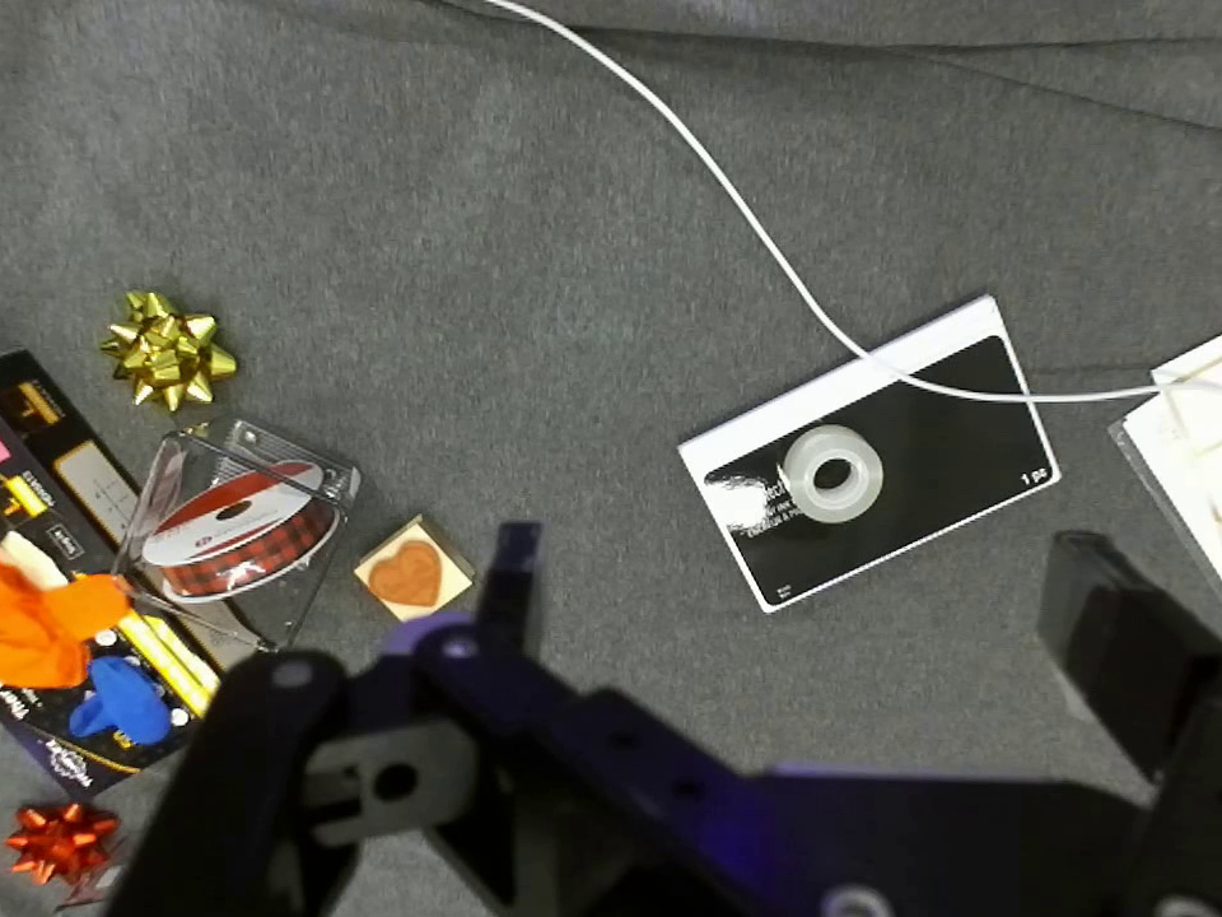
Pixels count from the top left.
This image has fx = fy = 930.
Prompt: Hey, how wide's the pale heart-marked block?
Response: I'd say 53 mm.

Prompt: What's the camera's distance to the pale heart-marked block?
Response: Roughly 556 mm from the viewpoint.

